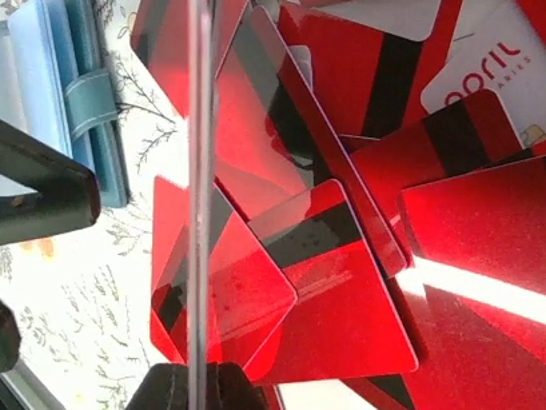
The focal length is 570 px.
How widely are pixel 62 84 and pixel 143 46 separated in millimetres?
49

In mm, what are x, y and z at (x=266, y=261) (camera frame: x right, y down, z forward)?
(-3, 18, 188)

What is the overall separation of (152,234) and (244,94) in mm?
92

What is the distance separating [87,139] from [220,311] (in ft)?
0.323

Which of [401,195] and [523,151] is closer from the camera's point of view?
[523,151]

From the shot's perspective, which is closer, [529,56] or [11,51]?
[529,56]

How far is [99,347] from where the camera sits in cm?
31.2

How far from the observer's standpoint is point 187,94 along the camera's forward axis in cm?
20.4

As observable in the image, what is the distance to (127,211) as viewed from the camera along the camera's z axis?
10.11 inches

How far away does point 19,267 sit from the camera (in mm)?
385

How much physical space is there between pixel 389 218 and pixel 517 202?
32 millimetres

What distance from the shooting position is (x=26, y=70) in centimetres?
26.5

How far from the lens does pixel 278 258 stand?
184mm

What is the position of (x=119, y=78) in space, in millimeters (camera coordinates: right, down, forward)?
(-66, -54, 238)

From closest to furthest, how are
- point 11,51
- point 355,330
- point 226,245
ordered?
point 355,330, point 226,245, point 11,51

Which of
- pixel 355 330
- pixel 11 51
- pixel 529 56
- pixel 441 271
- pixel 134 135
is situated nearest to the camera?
pixel 529 56

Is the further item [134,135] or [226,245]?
[134,135]

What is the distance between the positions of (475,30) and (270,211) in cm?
8.0

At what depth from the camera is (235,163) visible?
0.621 feet

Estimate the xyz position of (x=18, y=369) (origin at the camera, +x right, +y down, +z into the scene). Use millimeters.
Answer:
(-210, 136, 450)

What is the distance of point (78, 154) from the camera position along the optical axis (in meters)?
0.247

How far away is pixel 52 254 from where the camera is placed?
33.5 centimetres

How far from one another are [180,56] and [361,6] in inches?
3.14
